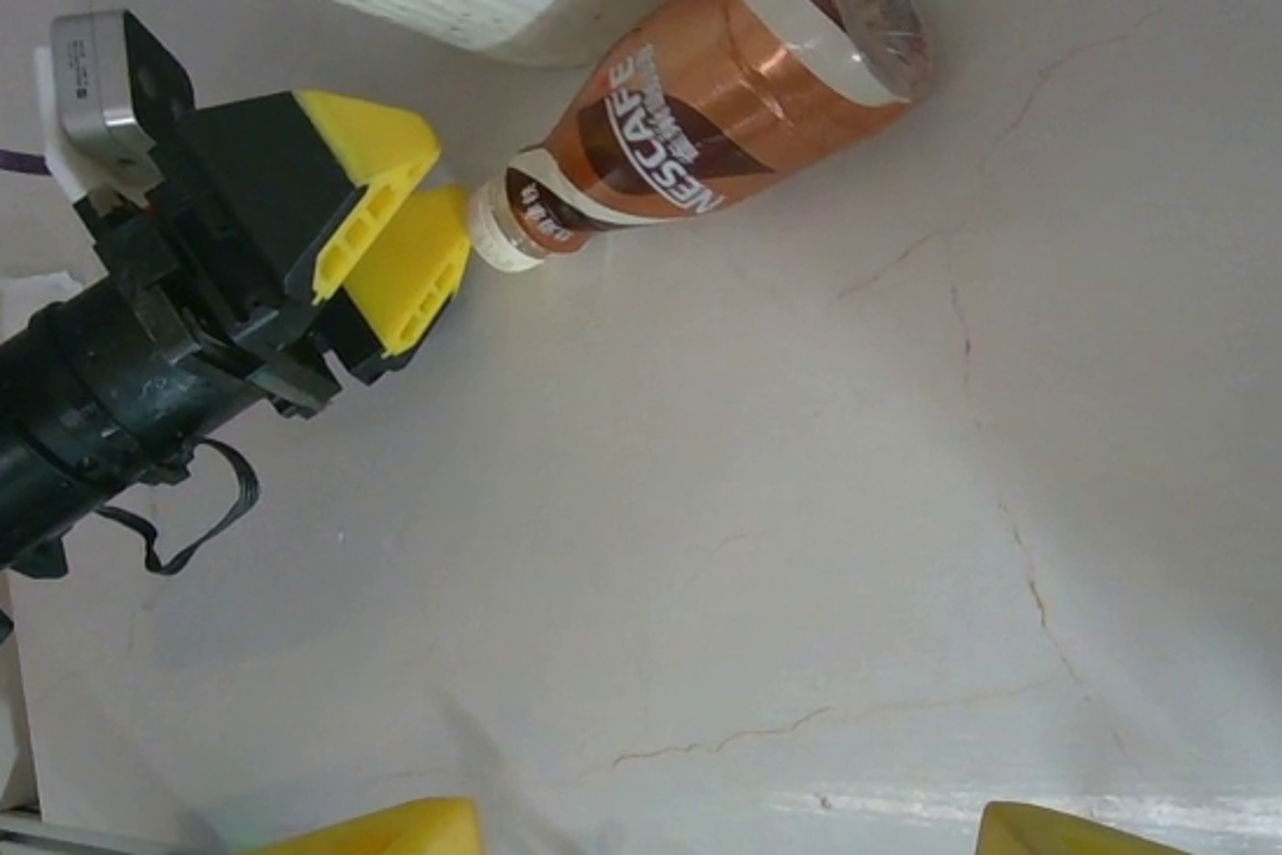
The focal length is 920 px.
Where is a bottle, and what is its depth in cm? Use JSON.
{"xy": [781, 61], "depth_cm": 22.7}
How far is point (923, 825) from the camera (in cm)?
28.6
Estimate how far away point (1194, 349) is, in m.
0.236
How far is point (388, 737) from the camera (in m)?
0.419
